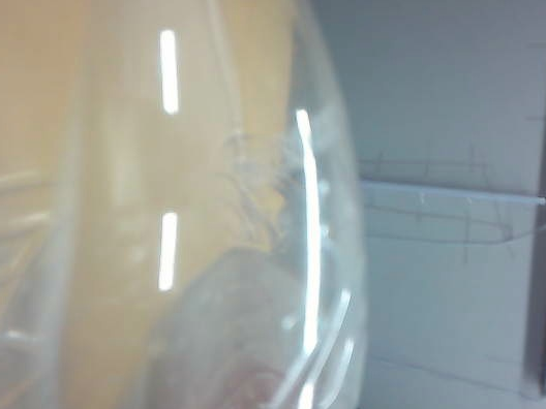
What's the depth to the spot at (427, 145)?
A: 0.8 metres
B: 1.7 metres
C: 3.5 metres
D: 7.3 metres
B

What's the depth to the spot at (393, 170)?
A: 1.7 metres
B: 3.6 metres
A

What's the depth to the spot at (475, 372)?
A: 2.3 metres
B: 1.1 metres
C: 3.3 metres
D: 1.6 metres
D

